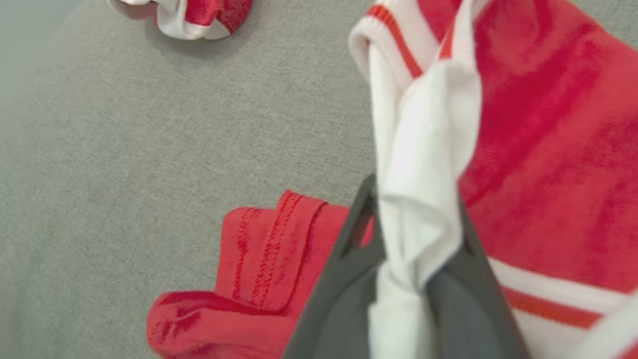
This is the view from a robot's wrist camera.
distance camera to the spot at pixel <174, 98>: 35.3 cm
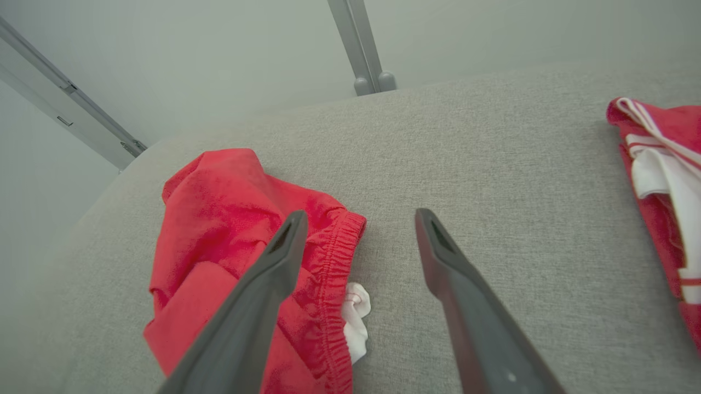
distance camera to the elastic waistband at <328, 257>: 17.6 cm
